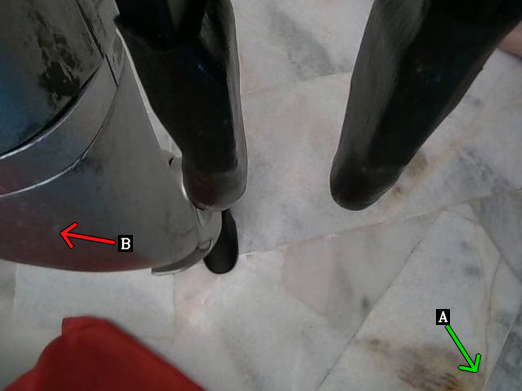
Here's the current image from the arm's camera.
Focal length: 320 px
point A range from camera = 60.0cm
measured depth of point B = 12.6cm
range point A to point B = 74.3cm
